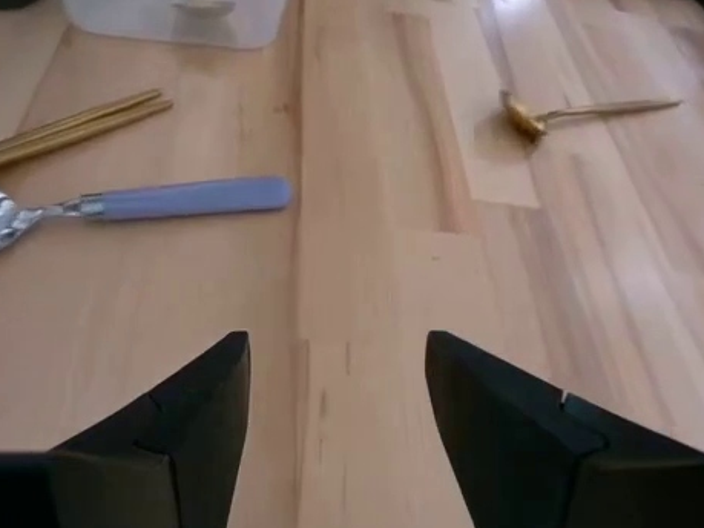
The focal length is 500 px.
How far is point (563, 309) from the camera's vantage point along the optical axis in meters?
0.247

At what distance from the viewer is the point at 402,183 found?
0.266 metres

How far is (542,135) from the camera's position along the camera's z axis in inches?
12.27

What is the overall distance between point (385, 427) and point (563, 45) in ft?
1.128

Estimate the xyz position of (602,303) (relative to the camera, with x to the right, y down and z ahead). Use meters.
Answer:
(0.121, 0.019, 0.256)

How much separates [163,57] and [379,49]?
140 millimetres

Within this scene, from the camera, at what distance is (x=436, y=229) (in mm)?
254

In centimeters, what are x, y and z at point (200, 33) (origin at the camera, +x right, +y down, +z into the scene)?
(-9.3, -14.1, 29.2)

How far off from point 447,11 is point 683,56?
0.685 feet

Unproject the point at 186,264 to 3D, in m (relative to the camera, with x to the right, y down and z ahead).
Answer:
(-0.071, 0.000, 0.205)

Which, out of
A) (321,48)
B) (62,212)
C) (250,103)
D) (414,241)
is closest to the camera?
(62,212)

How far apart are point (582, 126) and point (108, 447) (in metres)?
0.354

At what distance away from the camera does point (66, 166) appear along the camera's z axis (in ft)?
0.707

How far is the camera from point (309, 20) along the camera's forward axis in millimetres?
330

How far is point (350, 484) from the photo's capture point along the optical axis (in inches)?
6.89

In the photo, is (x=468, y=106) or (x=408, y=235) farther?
(x=468, y=106)

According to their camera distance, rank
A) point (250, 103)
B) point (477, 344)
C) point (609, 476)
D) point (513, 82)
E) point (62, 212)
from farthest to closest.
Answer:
point (513, 82) → point (250, 103) → point (477, 344) → point (62, 212) → point (609, 476)

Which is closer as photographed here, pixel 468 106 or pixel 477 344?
pixel 477 344

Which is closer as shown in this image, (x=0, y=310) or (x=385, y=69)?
(x=0, y=310)

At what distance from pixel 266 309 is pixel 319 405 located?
45 millimetres

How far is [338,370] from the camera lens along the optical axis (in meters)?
0.197

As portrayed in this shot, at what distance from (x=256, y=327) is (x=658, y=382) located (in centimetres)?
18.3

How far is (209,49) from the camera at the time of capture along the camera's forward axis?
288 millimetres
